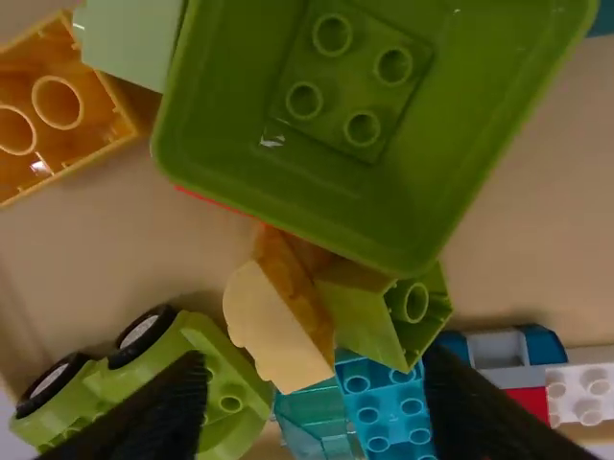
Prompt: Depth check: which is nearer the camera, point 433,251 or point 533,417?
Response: point 533,417

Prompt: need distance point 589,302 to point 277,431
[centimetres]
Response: 14.4 cm

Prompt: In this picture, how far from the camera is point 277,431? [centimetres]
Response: 17.4 cm

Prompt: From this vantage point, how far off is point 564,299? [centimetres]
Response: 14.3 cm

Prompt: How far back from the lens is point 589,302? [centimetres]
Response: 14.4 cm

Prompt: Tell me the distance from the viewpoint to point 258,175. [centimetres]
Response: 9.0 cm

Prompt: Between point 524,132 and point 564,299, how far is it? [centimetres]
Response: 6.9 cm

